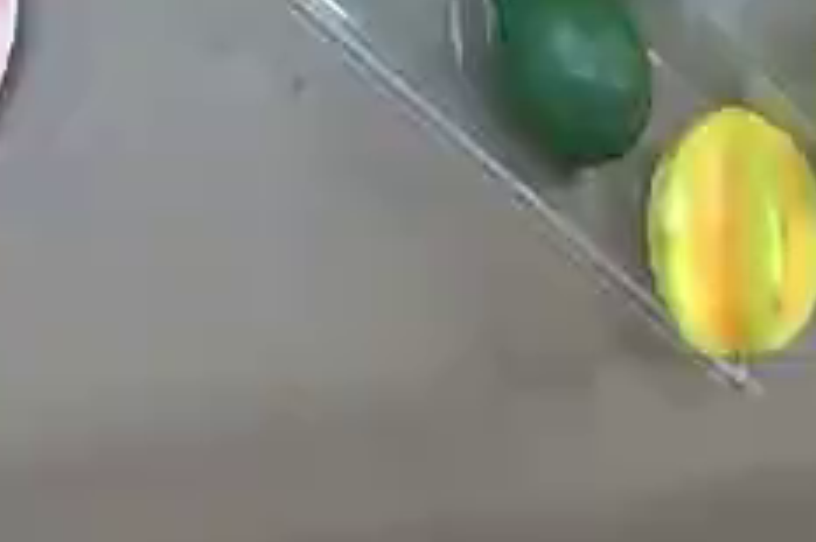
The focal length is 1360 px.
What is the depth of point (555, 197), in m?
0.622
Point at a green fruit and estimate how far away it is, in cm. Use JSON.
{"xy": [572, 82], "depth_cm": 53.3}
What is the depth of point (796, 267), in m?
0.548
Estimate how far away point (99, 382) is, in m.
0.624
